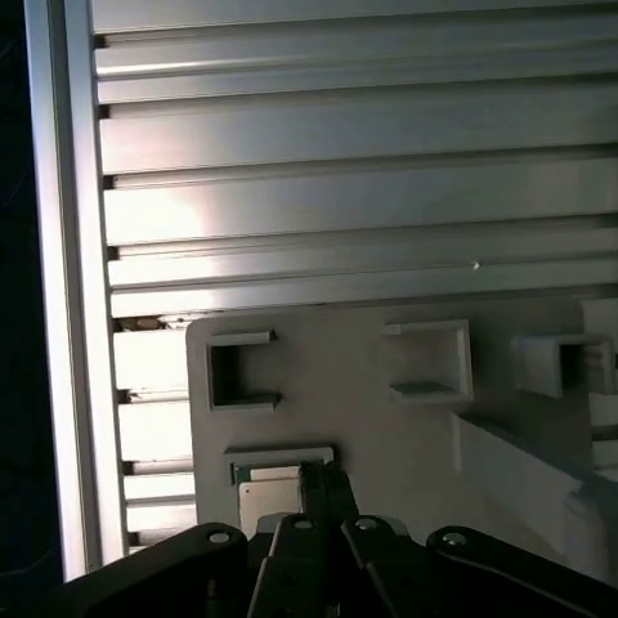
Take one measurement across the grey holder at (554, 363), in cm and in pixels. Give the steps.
Physical span ~ 4.6 cm
Edges: (516, 369), (614, 363)
Span in pixels = sqrt((614 - 516)**2 + (369 - 363)**2) = 98 px
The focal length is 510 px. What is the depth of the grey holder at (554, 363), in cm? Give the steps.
Distance = focal length * physical span / span in pixels = 510 * 4.6 / 98 = 23.9 cm
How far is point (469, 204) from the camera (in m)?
0.283
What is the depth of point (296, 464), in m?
0.264
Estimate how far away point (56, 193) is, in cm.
28.3
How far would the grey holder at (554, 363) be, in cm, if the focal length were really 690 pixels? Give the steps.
Distance = focal length * physical span / span in pixels = 690 * 4.6 / 98 = 32.4 cm
